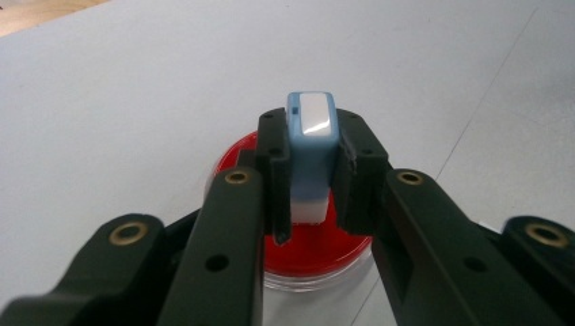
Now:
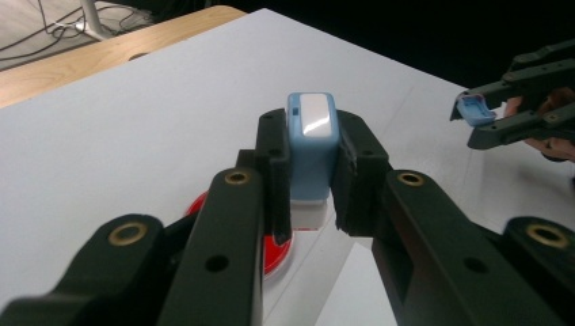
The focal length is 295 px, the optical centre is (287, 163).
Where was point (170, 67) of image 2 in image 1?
out of view
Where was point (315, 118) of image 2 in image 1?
moved
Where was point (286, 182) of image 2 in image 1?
on the gripper
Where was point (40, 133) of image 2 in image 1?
[42, 63]
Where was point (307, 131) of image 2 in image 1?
moved
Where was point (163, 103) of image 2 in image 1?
[195, 29]
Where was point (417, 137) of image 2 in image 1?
[553, 72]
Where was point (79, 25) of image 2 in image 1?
out of view
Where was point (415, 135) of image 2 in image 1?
[550, 68]
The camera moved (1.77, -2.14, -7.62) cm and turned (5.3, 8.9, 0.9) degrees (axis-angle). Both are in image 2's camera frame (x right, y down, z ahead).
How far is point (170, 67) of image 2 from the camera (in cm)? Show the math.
In image 1: out of view, so can't triangulate
Estimated depth ≈ 35.1 cm
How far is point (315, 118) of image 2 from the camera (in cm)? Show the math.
In image 1: it moved, so can't triangulate
Estimated depth ≈ 9.4 cm
